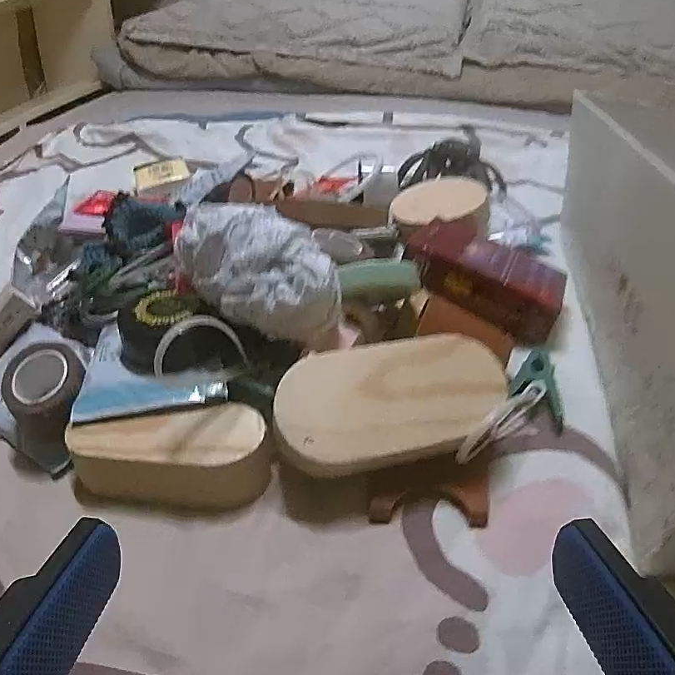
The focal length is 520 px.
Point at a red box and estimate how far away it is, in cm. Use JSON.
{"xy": [503, 285], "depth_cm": 24.8}
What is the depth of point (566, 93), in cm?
73.7
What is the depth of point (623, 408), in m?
0.199
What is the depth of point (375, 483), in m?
0.194
